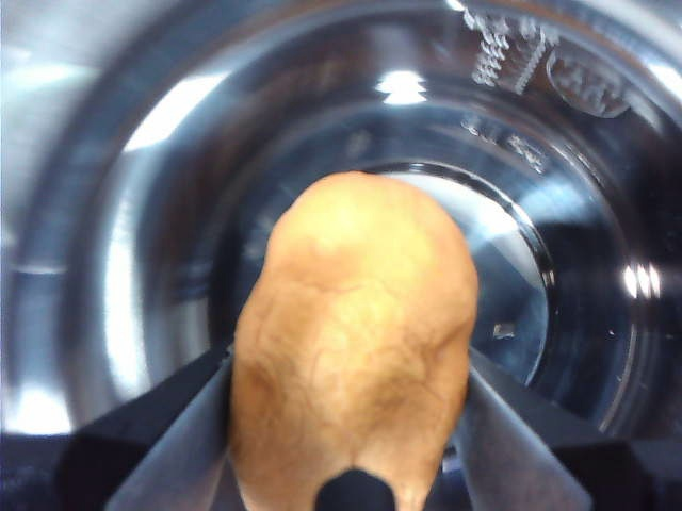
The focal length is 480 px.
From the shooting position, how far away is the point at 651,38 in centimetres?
12.0

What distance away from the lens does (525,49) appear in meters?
0.143

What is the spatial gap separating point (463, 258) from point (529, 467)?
4.3 cm

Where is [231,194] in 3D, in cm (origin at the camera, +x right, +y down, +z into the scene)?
(-4.5, -2.3, 18.3)

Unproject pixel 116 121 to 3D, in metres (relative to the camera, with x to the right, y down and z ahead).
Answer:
(-0.069, -0.039, 0.144)

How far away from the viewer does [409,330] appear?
0.092m

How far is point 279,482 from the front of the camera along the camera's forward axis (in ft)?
0.307

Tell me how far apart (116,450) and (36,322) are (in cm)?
8.8

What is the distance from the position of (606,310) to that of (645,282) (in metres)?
0.022

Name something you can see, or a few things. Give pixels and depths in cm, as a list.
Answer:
- potato [356,341]: 9.0 cm
- pot [128,213]: 15.4 cm

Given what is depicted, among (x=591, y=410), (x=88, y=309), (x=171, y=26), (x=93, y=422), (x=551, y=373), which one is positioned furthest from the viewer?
(x=551, y=373)

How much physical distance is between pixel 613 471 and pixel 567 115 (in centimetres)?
12.6

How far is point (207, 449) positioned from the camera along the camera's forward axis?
10.0cm

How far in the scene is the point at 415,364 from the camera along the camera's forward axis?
9.3 cm

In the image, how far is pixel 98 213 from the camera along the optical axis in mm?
151

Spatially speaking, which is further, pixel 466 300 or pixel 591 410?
pixel 591 410

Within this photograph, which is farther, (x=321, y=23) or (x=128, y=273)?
(x=128, y=273)

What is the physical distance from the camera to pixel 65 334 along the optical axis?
148 mm
